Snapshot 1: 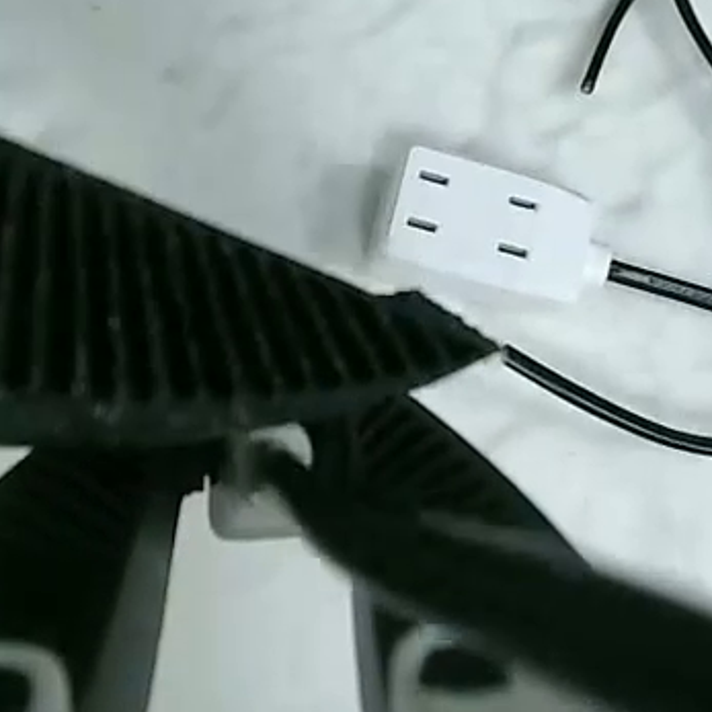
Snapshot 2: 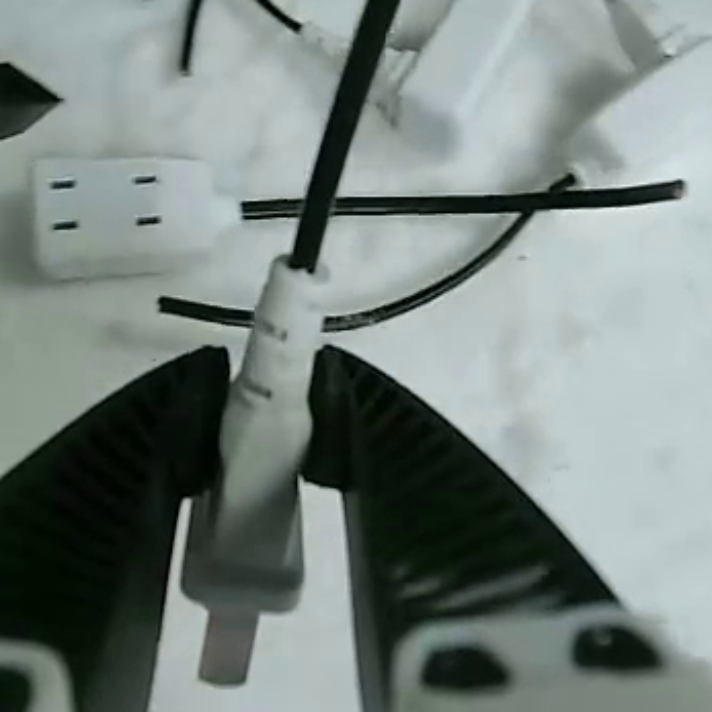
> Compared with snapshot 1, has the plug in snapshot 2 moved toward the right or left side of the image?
Left.
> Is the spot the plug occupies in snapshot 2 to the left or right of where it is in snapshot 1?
Left.
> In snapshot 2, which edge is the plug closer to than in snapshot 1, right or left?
Left.
